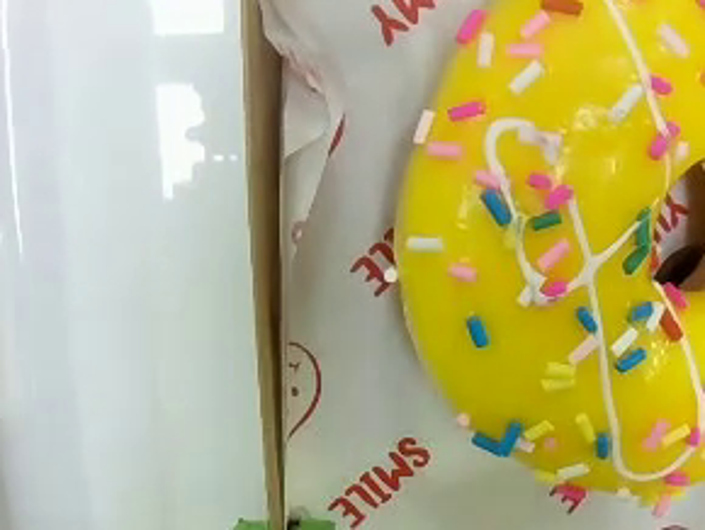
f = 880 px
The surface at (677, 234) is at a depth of 147 millimeters.
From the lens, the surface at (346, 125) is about 140 millimeters away.
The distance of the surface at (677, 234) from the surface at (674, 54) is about 48 millimeters.
